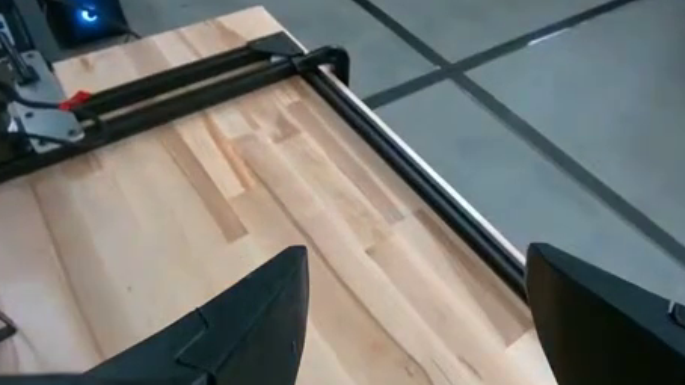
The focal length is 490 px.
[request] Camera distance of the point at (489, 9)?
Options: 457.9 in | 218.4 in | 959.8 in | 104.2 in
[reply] 104.2 in
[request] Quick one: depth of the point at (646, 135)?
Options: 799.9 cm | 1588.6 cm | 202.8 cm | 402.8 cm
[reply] 202.8 cm
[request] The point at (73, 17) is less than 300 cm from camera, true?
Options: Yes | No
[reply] Yes
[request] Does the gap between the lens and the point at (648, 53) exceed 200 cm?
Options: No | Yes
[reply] Yes
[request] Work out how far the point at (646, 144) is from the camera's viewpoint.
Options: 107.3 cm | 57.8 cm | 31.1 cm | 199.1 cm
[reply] 199.1 cm
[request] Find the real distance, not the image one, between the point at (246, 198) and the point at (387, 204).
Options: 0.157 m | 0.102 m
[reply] 0.157 m
